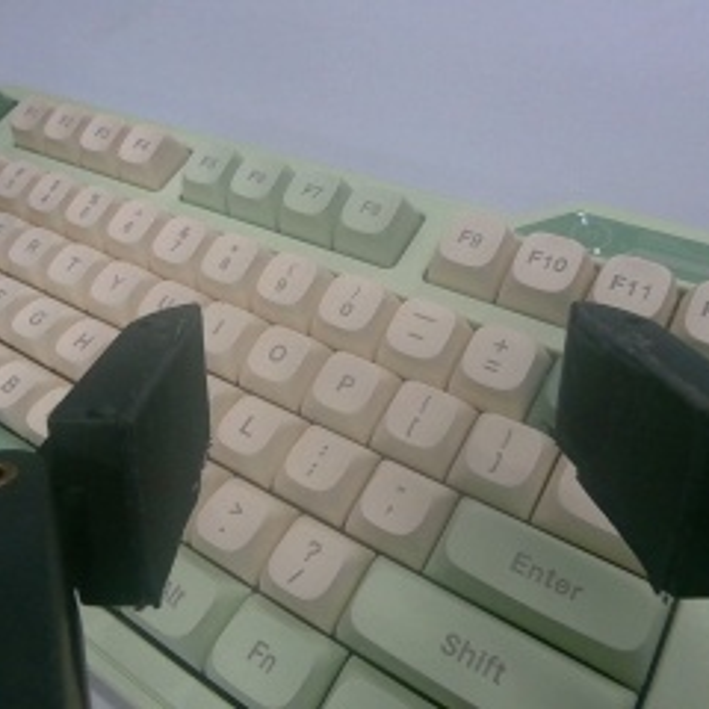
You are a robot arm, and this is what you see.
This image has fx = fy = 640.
teleop here, will the Enter key at [559, 592] fit between the pads at 1.1 in open?
Yes
Give me the depth of the keyboard at [406, 571]. Round it. Tell me briefly.
Estimated at 5 in.
Depth estimate for the Enter key at [559, 592], please. Round it. Tell me briefly.
Roughly 4 in from the viewpoint.
